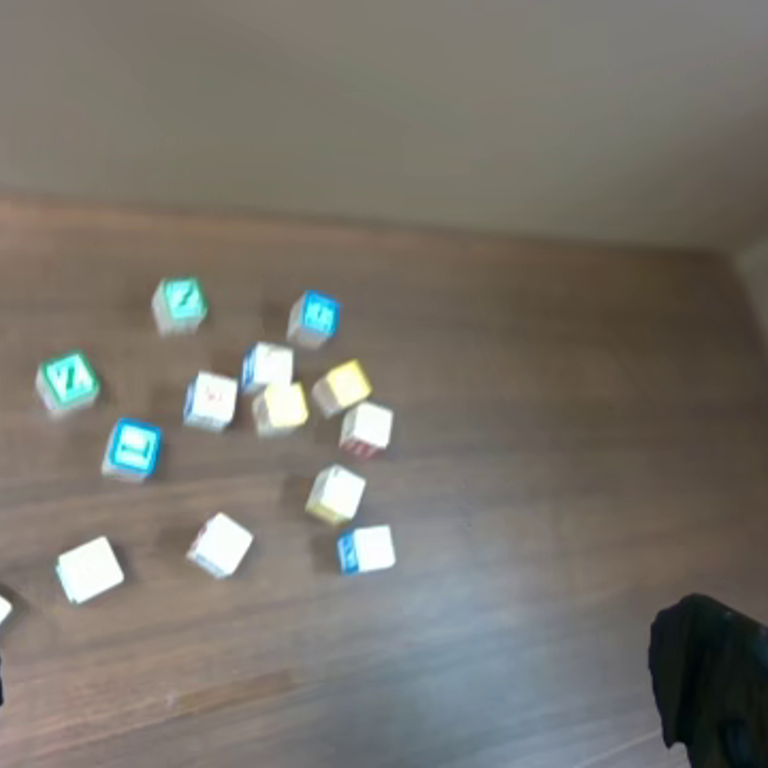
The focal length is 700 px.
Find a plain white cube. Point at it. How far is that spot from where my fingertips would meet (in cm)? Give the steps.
Where the fingertips would meet: at (330, 630), depth ~ 9.5 cm
Plain white cube: at (90, 574), depth ~ 43.4 cm
Forward = object depth - fingertip depth = 43.4 - 9.5 = 33.9 cm
Right of the fingertips ~ -15.4 cm
Down from the fingertips ~ 8.5 cm
Distance = sqrt(forward**2 + right**2 + down**2) = sqrt(33.9**2 + (-15.4)**2 + 8.5**2) = 38.2 cm
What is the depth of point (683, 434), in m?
0.78
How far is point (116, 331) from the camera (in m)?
0.53
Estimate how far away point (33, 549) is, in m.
0.45
